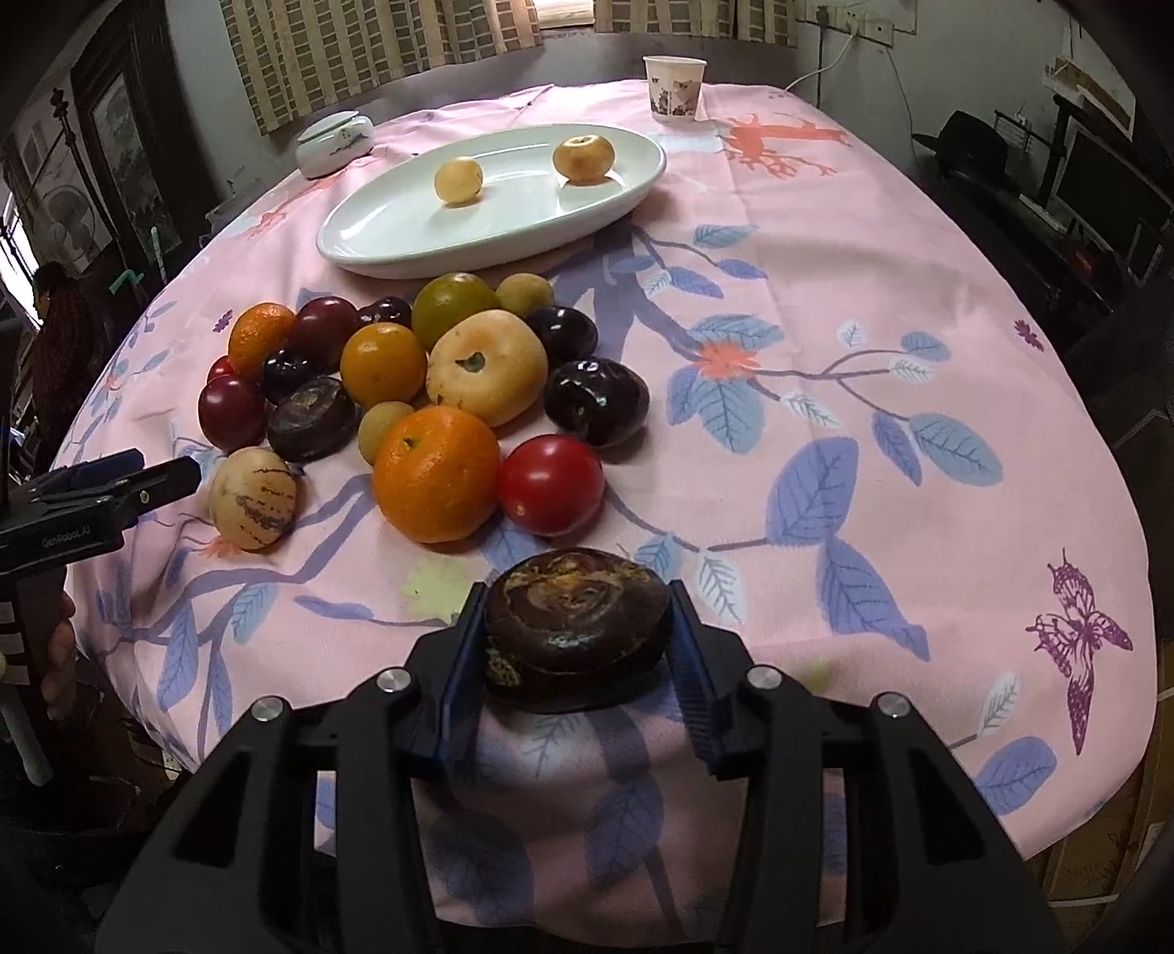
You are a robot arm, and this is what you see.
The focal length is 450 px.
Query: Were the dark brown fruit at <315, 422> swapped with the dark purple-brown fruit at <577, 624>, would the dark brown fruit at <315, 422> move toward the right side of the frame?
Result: yes
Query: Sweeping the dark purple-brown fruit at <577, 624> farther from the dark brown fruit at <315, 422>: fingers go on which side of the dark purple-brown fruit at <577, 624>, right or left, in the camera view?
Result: left
